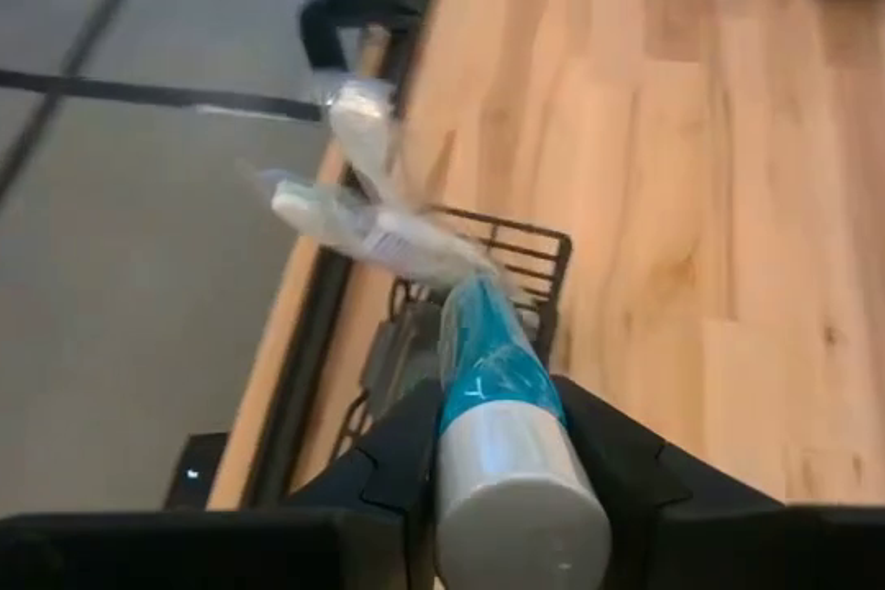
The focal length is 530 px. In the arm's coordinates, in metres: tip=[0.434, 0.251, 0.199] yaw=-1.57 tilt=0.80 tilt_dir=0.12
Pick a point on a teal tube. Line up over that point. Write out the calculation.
Teal tube: at (494, 369)
Spot straight below the gripper: (496, 392)
Gap right in the image: about 0.000 m
Gap up in the image: about -0.002 m
Image right, in the arm's axes = (cos(yaw), sin(yaw)) = (cos(-1.57), sin(-1.57)) = (0.001, -1.000)
Image up, in the arm's axes = (-sin(yaw), cos(yaw)) = (1.000, 0.001)
Move = gap right * image right + gap up * image up = 0.000 * (0.001, -1.000) + (-0.002) * (1.000, 0.001) = (-0.002, 0.000) m
Target = tip + move = (0.434, 0.251) + (-0.002, 0.000) = (0.432, 0.251) m
Length of the move = sqrt((-0.002)^2 + 0.000^2) = 0.002 m
Lined up before the move (within 0.02 m)? 0.002 < 0.02, so yes
